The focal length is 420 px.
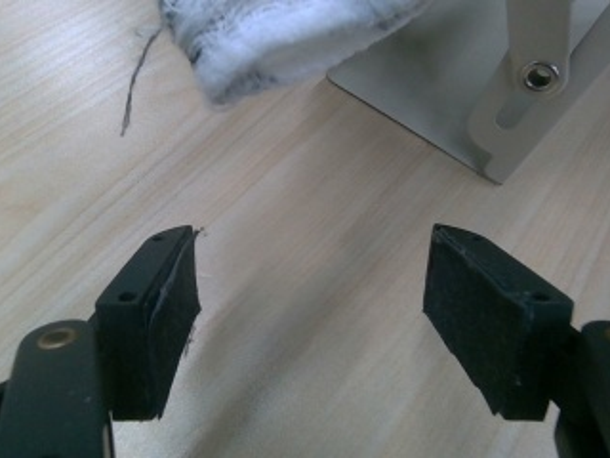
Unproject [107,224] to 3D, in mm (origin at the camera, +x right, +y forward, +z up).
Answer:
(-68, 137, 2)

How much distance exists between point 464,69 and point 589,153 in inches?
2.38

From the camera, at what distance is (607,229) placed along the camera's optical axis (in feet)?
0.502

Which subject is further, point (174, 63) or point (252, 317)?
point (174, 63)

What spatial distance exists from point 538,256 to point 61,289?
15.7 cm

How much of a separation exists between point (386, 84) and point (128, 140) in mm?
109

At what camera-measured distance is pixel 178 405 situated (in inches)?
4.45

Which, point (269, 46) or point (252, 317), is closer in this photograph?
point (269, 46)

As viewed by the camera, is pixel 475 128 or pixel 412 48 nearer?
pixel 475 128

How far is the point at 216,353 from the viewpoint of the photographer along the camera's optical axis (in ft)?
0.396

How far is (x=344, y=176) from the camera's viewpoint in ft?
0.510

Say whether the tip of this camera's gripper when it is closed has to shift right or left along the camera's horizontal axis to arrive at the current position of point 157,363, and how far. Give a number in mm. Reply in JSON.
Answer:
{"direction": "left", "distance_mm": 26}

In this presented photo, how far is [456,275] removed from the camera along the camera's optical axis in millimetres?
88

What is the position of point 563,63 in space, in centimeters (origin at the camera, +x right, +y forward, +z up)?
(6.6, 11.1, 4.2)

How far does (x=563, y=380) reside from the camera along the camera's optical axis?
0.069 m

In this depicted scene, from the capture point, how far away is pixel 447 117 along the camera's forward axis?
0.173 meters

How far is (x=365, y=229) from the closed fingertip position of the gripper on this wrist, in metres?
0.038

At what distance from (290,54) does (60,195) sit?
0.118m

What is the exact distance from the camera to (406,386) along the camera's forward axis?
122 mm

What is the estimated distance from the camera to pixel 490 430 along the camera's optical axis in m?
0.118

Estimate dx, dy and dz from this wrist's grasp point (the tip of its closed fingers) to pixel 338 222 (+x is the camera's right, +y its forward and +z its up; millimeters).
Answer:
(11, 32, 10)

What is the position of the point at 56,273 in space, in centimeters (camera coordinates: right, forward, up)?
(-8.1, 12.7, -1.5)

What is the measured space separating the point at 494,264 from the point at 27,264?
0.442ft

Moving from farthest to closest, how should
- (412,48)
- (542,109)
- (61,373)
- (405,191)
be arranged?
(412,48)
(405,191)
(542,109)
(61,373)

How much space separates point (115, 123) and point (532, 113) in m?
0.146

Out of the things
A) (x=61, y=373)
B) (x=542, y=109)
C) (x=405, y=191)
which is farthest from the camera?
(x=405, y=191)

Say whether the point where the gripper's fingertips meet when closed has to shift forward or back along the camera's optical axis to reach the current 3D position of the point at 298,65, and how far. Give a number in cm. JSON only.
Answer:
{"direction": "back", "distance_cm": 5.0}
